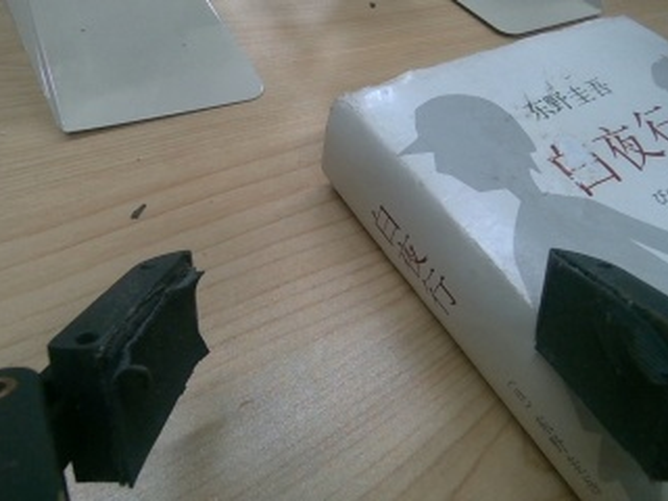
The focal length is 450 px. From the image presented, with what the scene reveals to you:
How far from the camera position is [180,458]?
115 mm

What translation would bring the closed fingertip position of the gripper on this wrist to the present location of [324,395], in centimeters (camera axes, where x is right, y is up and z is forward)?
(-0.9, -3.4, 1.5)

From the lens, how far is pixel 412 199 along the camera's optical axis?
13.0 cm

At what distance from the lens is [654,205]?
0.12 meters

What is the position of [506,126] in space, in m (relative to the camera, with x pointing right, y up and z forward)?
(0.054, 0.039, 0.143)

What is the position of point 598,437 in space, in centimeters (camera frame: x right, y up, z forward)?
(5.3, -3.7, 9.1)

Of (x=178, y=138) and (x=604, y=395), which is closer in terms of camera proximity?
(x=604, y=395)

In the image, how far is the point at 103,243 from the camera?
0.15m

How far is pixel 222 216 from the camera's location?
159mm

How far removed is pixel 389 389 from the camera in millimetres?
133

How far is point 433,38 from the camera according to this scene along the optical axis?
247 mm

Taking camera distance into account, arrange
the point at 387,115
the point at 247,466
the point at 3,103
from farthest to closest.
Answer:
the point at 3,103, the point at 387,115, the point at 247,466

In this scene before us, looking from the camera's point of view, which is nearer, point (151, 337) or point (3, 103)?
point (151, 337)

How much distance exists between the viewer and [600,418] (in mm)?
78

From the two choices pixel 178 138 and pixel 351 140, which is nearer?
pixel 351 140

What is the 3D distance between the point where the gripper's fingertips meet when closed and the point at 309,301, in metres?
0.04

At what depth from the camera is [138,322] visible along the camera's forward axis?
0.07 metres

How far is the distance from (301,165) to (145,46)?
0.330 feet

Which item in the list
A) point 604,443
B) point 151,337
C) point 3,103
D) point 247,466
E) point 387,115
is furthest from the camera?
point 3,103

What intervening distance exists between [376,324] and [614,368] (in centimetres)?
7.7

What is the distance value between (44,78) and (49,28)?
0.04 meters

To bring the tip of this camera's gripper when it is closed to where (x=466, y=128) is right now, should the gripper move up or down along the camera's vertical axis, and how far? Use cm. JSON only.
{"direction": "up", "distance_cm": 4.5}

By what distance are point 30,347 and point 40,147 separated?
0.268 feet

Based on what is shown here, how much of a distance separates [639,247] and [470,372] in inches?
2.31

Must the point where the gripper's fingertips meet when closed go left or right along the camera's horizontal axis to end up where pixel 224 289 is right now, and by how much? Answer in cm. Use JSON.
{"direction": "left", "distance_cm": 4.1}

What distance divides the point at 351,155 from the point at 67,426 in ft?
0.36

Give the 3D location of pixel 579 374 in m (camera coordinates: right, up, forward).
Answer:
(0.044, -0.023, 0.083)
